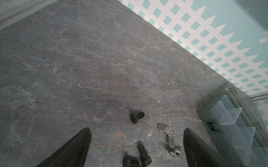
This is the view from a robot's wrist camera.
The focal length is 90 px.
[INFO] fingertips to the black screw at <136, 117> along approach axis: 9.4cm
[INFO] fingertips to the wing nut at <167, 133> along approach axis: 9.3cm
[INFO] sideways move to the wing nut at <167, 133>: right by 8.1cm
